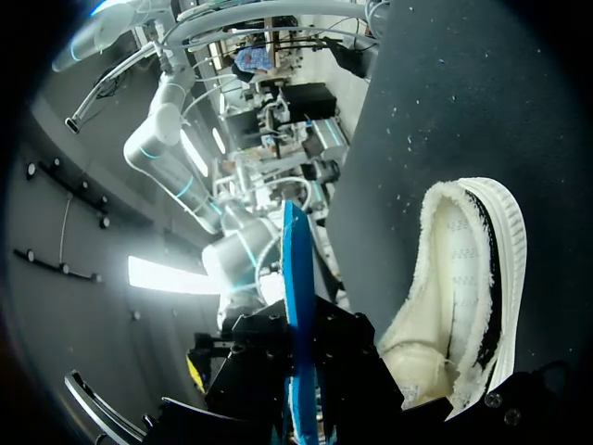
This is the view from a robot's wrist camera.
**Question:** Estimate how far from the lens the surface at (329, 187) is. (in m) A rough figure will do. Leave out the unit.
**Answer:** 3.2

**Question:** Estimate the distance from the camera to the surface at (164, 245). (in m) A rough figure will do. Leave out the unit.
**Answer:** 2.6

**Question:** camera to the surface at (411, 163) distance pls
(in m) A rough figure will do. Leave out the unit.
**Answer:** 0.2

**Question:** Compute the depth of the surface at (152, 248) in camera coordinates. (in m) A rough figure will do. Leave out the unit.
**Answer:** 2.3

